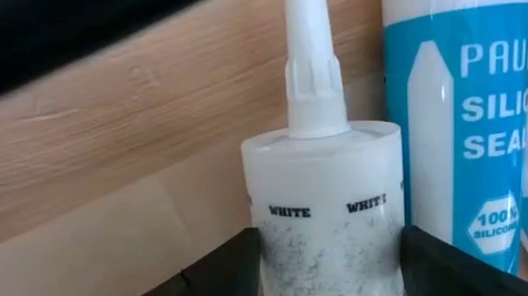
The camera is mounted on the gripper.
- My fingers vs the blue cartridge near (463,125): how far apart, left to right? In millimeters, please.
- 42mm to the right
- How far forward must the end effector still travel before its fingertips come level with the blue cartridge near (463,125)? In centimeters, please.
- 1.7cm
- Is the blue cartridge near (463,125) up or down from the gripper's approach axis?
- up
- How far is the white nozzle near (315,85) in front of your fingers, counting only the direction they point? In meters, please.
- 0.005m
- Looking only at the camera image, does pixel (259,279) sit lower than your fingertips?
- yes
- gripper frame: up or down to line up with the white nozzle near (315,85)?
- up
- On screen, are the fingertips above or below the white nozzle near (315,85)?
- below
